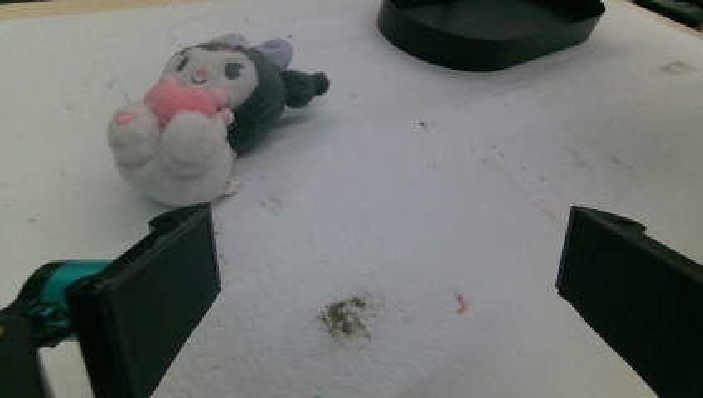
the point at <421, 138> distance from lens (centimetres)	25.2
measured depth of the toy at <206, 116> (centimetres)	16.1
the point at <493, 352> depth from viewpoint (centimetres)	15.8
